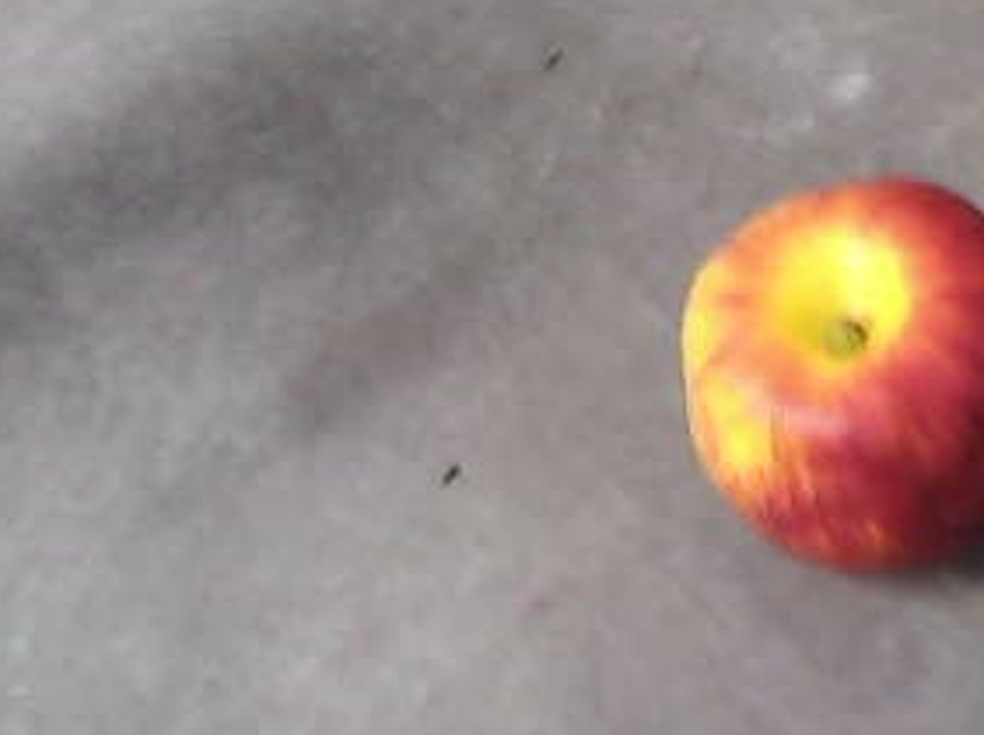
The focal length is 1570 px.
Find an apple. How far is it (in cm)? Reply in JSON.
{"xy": [866, 330], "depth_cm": 28.6}
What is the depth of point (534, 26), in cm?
42.9
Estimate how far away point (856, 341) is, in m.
0.285
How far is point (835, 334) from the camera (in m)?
0.287
